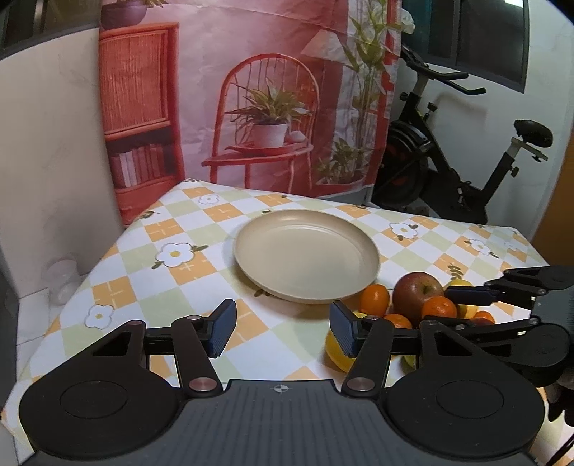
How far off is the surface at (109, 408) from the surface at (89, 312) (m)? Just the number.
0.293
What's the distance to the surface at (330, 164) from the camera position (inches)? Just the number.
44.8
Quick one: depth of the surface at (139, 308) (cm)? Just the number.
27.6
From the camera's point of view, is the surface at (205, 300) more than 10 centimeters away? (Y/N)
Y
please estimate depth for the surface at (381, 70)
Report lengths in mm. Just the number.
1004
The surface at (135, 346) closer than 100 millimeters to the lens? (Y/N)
Y
